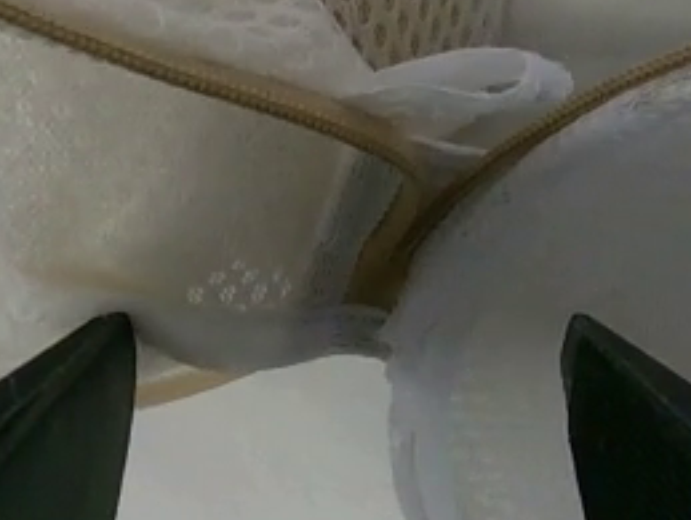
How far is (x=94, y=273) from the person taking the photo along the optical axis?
0.437 ft

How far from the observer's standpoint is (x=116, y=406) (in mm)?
140

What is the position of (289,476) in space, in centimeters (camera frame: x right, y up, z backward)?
(-1.4, -5.2, -26.1)

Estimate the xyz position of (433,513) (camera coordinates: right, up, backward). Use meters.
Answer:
(0.018, -0.052, -0.220)

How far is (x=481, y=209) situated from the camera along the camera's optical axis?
0.158 m

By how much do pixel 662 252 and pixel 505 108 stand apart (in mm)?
41

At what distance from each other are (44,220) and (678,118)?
8.9 centimetres

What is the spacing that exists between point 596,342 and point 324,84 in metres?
0.049

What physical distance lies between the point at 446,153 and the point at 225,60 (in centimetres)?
3.7

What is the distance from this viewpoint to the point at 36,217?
12.9cm

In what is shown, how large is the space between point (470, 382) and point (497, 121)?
0.221 feet

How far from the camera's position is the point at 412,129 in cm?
13.0

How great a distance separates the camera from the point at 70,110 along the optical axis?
120 millimetres

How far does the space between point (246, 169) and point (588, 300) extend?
7.1 cm

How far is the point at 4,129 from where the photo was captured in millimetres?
123

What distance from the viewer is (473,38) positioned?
0.161 meters

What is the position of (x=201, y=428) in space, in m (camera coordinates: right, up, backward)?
(-0.038, -0.044, -0.279)

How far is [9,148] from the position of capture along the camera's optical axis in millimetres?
124
